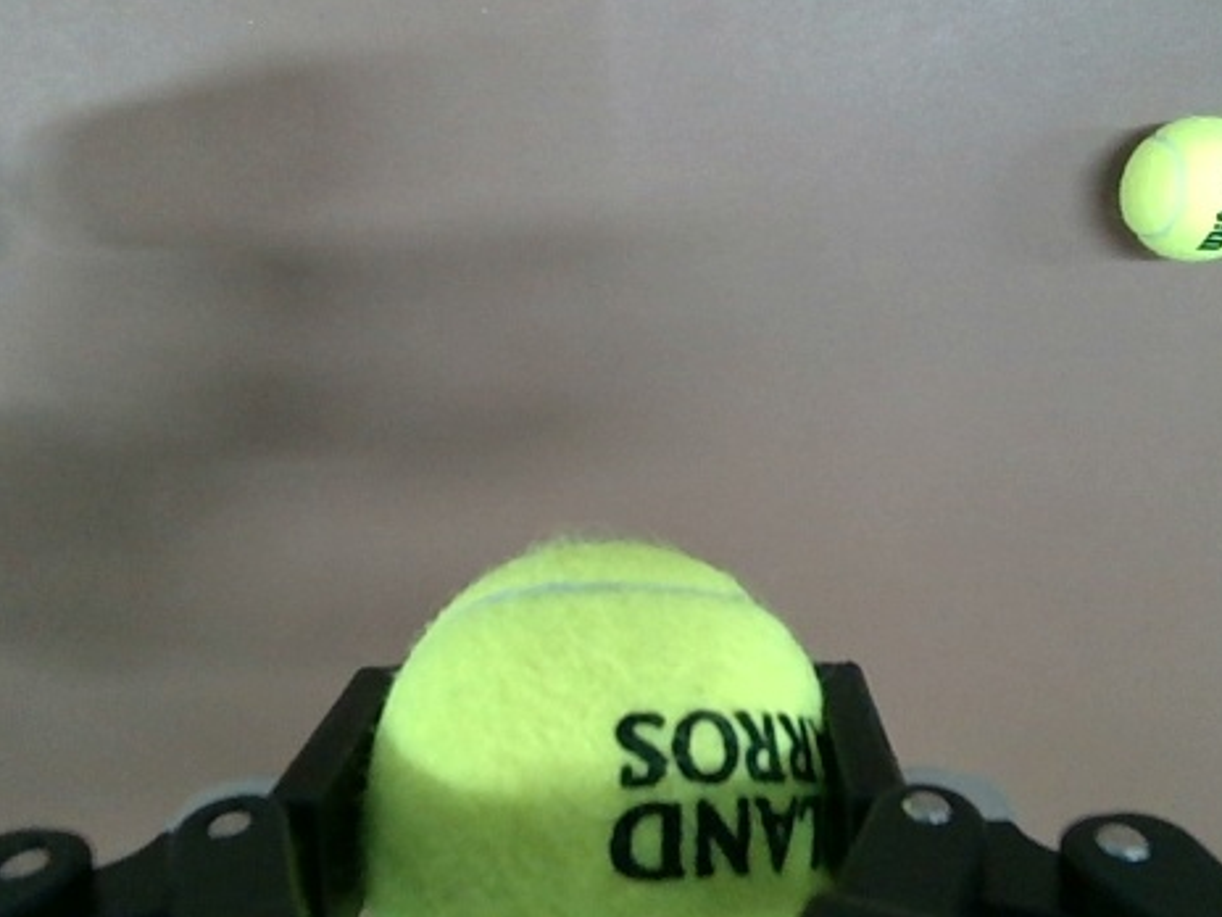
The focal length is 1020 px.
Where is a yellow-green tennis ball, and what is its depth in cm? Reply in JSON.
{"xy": [596, 789], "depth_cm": 11.0}
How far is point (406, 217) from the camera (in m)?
0.536
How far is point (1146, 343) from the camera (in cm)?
53.3
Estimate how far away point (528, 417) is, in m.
0.557
